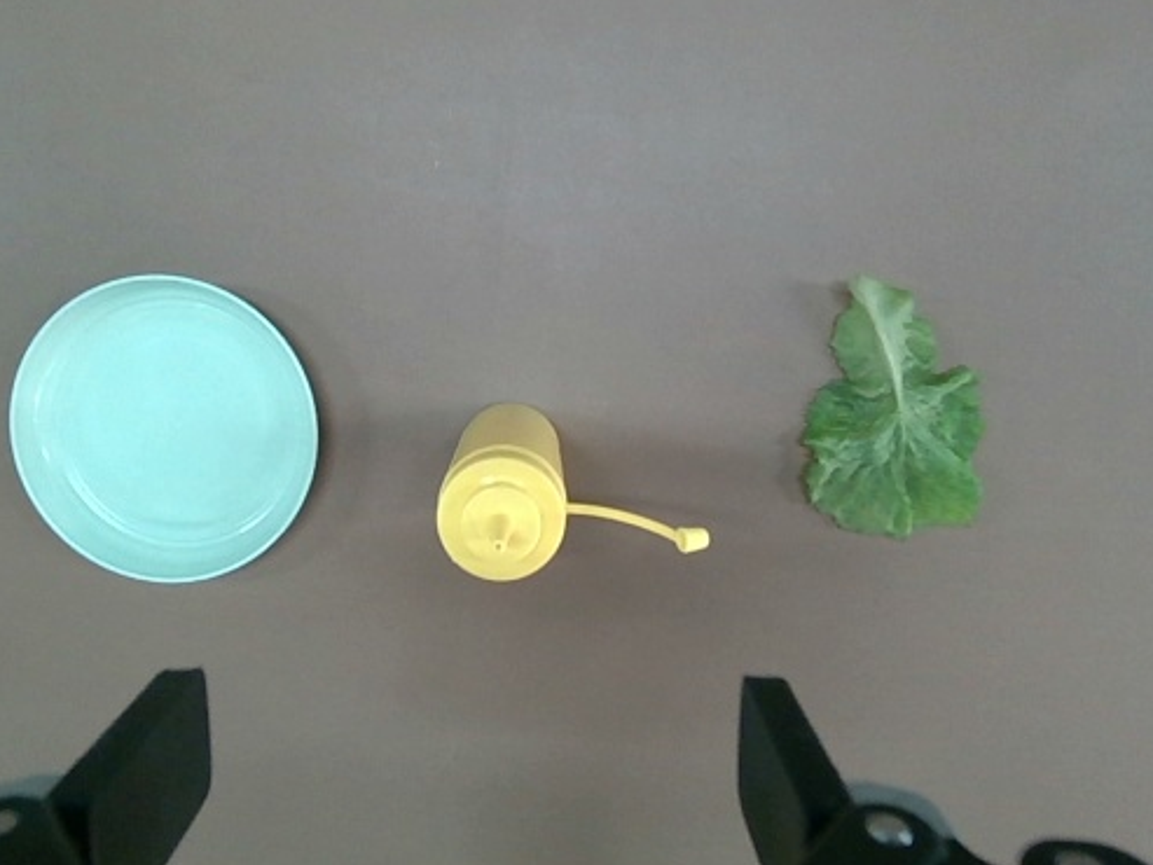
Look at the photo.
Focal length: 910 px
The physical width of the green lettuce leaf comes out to 10.7 cm.
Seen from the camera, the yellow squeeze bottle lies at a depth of 42.5 cm.
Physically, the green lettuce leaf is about 15.6 cm in length.
